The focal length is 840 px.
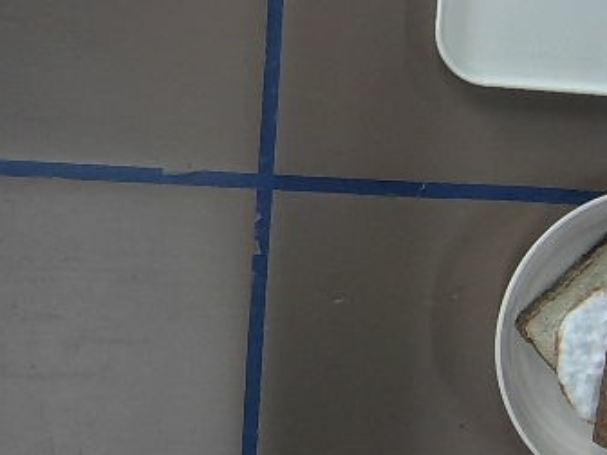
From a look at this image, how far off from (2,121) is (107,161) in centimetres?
6.9

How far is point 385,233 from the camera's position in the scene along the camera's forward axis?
0.537 meters

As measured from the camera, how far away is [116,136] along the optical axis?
0.518 meters

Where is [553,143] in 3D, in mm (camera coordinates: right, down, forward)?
(161, -54, 542)

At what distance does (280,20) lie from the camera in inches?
20.46

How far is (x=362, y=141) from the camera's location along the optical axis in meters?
0.531

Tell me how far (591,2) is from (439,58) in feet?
0.341

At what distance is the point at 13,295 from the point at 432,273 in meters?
0.266

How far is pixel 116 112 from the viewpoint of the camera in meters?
0.516

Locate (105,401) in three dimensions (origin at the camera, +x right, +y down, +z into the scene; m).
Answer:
(-0.126, 0.110, 0.532)

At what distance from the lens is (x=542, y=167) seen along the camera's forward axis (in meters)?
0.542

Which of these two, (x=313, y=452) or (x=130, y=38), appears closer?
(x=130, y=38)

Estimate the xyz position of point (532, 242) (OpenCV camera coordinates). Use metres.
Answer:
(0.148, 0.010, 0.547)

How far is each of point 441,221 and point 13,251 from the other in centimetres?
27.2

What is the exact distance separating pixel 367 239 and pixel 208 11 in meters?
0.176

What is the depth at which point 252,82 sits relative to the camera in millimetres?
522

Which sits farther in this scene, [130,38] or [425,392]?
[425,392]

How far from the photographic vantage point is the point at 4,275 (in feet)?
1.706

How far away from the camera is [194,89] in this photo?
0.519 metres

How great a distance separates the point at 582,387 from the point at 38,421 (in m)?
0.341
